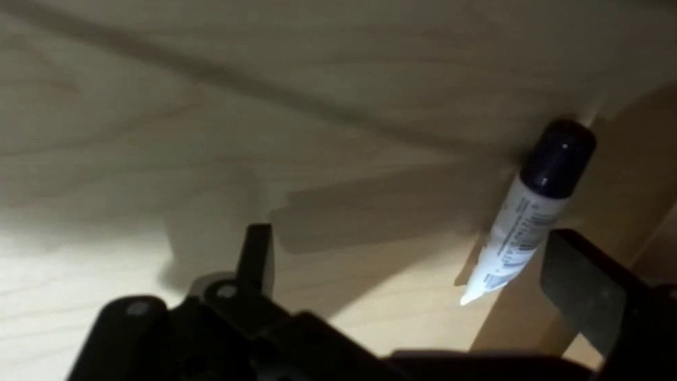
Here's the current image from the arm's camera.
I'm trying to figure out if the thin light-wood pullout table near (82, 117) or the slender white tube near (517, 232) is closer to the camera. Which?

The nearer one is the thin light-wood pullout table.

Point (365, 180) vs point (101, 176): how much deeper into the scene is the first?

by 2.9 centimetres

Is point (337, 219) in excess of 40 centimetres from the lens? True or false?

false

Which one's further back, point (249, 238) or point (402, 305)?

I'd go with point (402, 305).

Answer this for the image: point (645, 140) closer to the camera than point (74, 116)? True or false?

false

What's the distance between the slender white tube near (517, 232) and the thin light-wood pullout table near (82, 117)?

My estimate is 14.3 centimetres.

